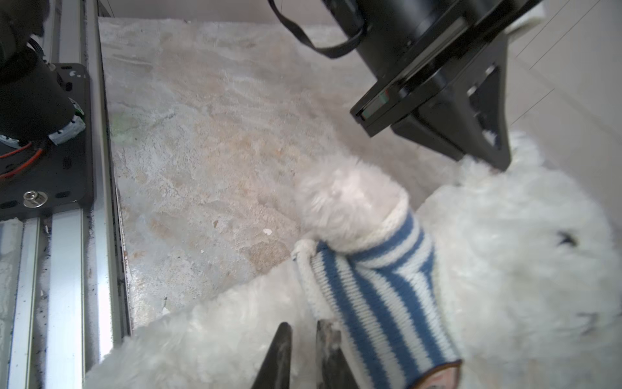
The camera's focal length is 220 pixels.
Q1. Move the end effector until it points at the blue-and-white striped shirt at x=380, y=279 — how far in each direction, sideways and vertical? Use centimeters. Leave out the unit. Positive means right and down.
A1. 3.9, -1.3

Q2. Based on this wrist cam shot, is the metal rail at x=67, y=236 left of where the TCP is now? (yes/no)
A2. yes

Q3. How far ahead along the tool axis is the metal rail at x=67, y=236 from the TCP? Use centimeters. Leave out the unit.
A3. 10.5

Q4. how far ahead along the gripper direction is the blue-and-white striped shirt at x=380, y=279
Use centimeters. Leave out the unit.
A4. 1.6

